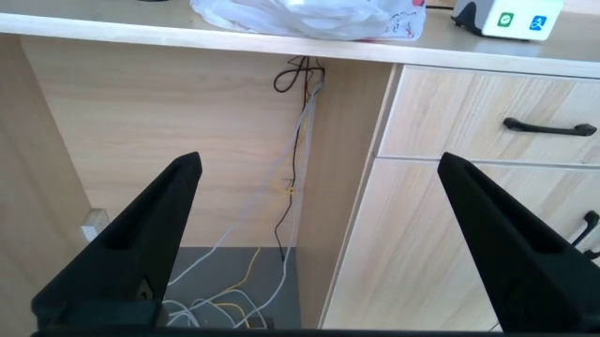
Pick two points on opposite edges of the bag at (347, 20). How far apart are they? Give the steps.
Real size: about 25.7 cm
Opposite edges: (205, 20), (425, 20)
Size in the image = 425 - 205 = 220 px
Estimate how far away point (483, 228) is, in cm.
10.0
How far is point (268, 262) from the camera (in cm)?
115.5
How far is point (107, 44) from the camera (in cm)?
74.3
